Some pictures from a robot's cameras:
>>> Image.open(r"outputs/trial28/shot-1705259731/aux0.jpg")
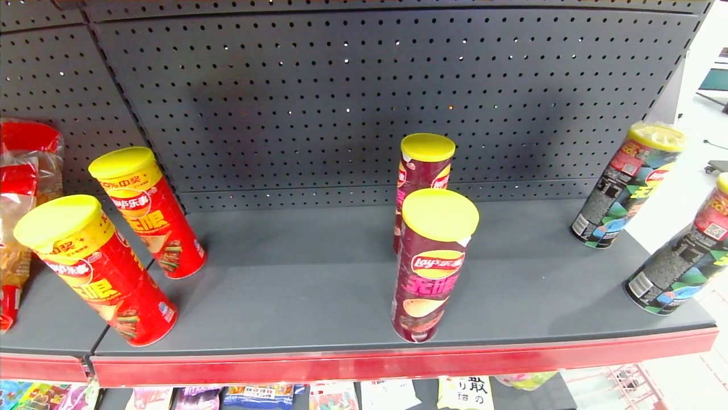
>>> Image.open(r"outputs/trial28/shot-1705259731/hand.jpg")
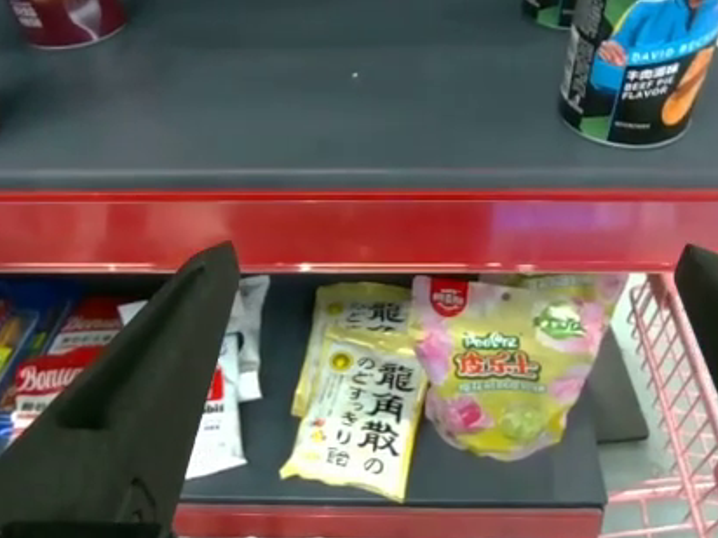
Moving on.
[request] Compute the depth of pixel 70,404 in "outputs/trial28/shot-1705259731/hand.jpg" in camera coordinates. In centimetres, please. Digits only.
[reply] 8.3
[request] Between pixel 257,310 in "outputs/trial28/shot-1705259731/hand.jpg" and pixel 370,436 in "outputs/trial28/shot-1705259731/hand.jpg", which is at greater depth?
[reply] pixel 257,310 in "outputs/trial28/shot-1705259731/hand.jpg"
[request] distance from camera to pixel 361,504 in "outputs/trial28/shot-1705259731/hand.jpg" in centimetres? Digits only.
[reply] 58.2
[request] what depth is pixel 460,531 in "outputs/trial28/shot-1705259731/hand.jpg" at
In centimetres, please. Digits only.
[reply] 58.2
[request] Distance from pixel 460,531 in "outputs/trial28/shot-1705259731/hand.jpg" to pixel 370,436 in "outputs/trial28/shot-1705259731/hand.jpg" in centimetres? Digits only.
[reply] 13.4
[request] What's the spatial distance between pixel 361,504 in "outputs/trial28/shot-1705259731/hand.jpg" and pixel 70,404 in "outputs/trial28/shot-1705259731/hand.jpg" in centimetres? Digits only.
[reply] 54.7
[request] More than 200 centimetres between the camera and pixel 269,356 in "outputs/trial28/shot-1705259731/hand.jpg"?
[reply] no
